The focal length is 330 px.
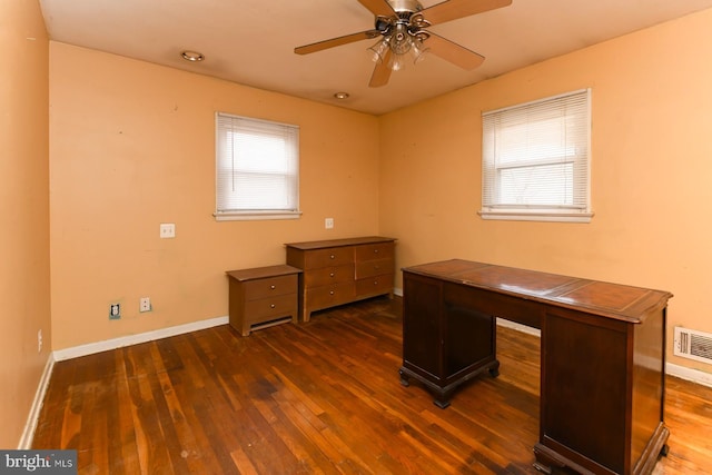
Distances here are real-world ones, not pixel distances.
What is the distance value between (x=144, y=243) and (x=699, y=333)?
4493 mm

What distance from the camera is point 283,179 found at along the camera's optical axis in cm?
393

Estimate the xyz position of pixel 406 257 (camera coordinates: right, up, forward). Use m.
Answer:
(0.68, -0.27, 4.51)

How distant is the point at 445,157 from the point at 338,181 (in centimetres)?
140

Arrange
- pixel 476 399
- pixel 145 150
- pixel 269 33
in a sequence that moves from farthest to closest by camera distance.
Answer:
pixel 145 150 → pixel 269 33 → pixel 476 399

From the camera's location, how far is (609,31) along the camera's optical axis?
2.53 meters

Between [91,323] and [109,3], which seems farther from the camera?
[91,323]

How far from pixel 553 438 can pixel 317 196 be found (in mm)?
3372

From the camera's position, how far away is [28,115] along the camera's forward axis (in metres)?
1.89

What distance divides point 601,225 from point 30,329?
13.3 feet

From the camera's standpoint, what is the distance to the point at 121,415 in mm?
2000

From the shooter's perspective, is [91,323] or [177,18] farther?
[91,323]

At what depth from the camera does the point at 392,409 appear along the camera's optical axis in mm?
2062

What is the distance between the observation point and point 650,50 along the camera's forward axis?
2.48 metres

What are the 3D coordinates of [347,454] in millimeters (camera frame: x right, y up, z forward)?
(-42, -1099, 1688)

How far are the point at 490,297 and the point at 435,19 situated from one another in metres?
1.56

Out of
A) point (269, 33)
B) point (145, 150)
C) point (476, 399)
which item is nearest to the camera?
point (476, 399)

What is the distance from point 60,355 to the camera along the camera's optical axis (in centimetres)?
271

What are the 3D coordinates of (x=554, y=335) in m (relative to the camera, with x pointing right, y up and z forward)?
(0.92, -0.46, 1.55)

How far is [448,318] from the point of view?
83.4 inches

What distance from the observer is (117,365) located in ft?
8.64

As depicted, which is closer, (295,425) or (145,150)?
(295,425)

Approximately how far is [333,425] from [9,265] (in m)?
1.76
